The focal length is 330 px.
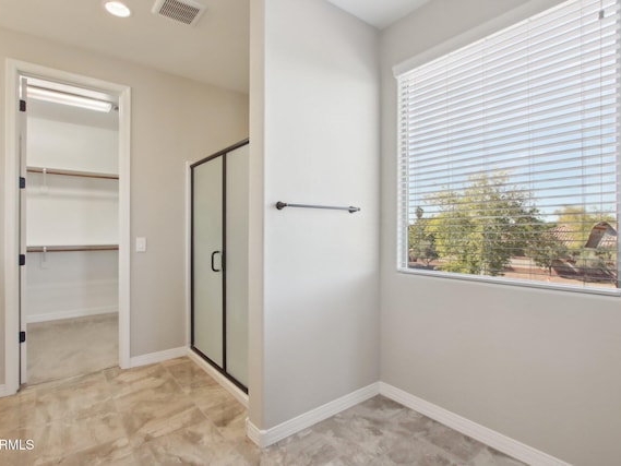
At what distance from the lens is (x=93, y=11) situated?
2.19 metres

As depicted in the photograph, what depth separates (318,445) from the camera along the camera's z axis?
5.90 ft

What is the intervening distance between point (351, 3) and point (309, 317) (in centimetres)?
202

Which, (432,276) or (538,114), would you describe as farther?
(432,276)

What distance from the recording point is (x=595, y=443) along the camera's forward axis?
58.4 inches

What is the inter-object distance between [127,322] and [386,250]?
226 centimetres

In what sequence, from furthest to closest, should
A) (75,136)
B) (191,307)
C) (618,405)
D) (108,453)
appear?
1. (75,136)
2. (191,307)
3. (108,453)
4. (618,405)

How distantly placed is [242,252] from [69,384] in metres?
1.71

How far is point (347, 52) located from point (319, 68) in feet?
1.02

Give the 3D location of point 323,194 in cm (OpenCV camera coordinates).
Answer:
(8, -24, 205)

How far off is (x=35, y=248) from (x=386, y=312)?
4.33 meters

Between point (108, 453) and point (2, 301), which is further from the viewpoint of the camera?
point (2, 301)

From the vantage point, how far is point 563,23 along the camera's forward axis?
5.23 ft

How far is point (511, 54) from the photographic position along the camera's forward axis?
5.81ft

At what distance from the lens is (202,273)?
116 inches

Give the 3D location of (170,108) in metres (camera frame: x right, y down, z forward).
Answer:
(-1.32, -1.18, 3.05)

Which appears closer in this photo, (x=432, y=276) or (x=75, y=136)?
(x=432, y=276)

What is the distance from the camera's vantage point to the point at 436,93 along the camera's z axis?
210 cm

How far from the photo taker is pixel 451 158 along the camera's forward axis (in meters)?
2.03

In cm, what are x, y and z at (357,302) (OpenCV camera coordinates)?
(32, 48, 226)

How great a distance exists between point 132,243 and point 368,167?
2108mm

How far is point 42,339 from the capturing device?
351 centimetres

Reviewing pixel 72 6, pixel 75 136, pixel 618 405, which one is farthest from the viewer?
pixel 75 136
